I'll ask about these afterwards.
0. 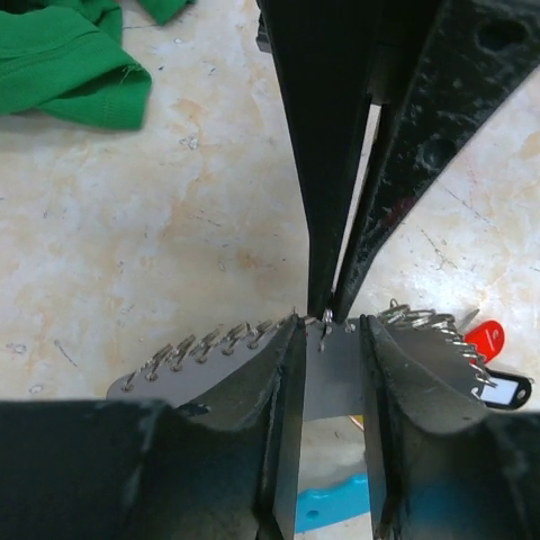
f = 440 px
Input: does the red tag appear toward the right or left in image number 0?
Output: right
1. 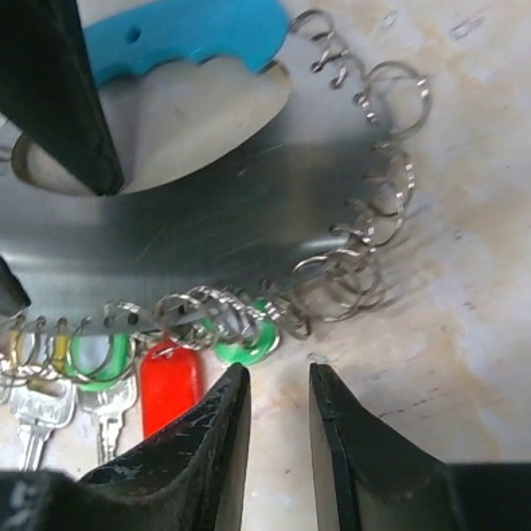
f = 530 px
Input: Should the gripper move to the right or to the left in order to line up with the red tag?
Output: left
